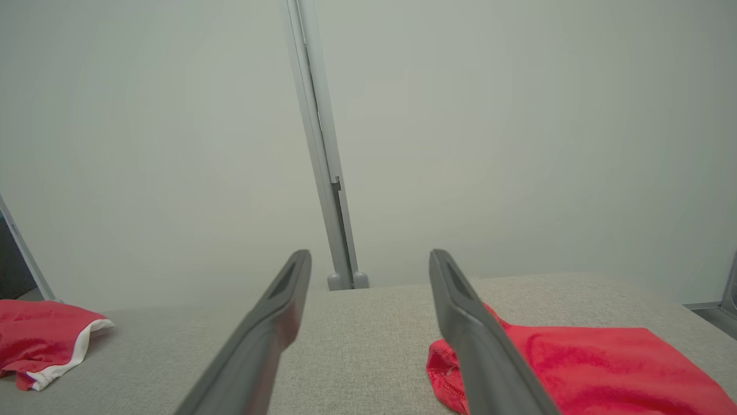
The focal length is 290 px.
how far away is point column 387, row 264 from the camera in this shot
Depth: 78.2 cm.

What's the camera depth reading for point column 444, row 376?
That's 25.6 cm.

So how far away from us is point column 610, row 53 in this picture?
It's 60.3 cm away.

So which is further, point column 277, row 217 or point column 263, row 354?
It would be point column 277, row 217.

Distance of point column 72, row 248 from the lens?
About 85.3 cm.

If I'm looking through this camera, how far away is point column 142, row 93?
The camera is 71.0 cm from point column 142, row 93.

